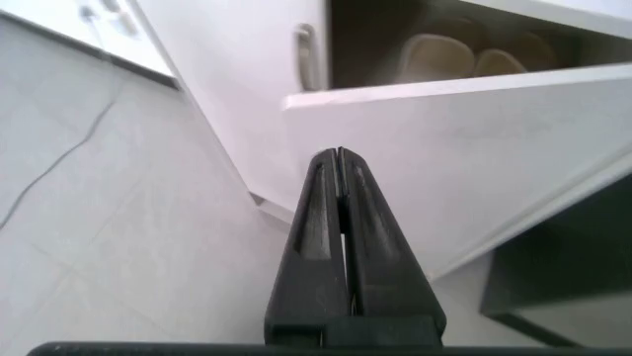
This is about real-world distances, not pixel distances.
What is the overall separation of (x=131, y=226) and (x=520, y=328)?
1251mm

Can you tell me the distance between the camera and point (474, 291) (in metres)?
0.916

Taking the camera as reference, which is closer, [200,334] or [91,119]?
[200,334]

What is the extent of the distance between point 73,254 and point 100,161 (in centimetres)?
36.2

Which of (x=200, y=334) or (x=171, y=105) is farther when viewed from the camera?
(x=171, y=105)

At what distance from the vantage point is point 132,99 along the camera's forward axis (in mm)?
1363

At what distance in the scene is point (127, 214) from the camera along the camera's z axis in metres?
1.155

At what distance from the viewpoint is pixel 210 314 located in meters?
0.981

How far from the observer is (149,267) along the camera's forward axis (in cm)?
106.6

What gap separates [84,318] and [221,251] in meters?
0.482

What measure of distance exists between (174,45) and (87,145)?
3.789 ft

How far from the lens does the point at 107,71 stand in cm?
143.8

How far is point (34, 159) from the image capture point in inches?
51.50

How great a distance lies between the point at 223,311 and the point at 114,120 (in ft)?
3.023

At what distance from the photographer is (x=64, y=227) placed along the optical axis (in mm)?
1165

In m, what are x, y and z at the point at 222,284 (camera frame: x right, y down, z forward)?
(-0.289, 0.340, 1.014)

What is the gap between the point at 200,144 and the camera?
1231 millimetres

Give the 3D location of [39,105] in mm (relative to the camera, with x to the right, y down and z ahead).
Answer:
(-1224, -315, 1423)

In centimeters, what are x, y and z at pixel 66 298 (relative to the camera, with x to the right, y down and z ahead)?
(-81.9, 40.4, 105.8)

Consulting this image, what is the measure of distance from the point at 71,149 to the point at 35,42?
73.4 cm
